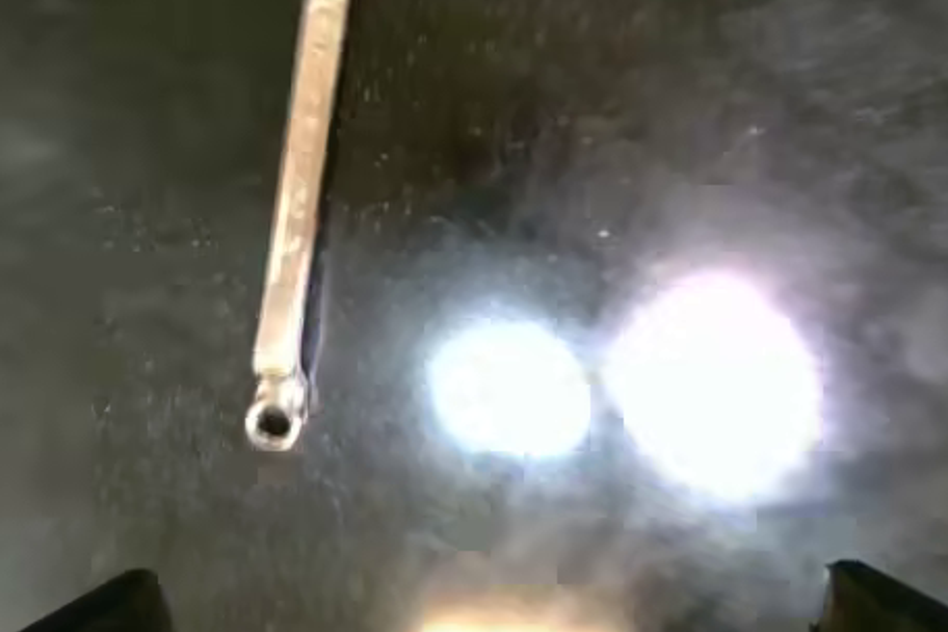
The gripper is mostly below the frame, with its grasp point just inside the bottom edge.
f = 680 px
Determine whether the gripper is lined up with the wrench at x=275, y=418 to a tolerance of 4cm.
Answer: no
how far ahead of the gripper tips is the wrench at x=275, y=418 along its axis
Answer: 124mm
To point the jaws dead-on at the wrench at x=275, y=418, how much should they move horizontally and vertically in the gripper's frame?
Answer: left by 78mm / down by 47mm
